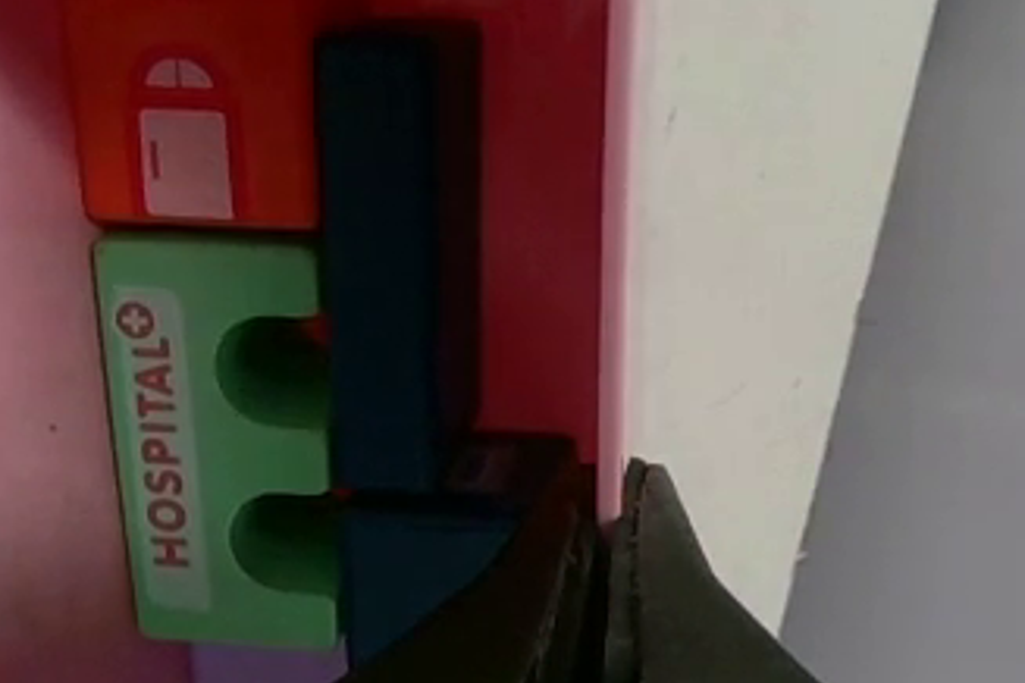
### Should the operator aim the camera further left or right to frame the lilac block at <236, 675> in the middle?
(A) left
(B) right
A

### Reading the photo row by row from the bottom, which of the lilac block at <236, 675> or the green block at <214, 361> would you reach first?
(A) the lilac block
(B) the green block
A

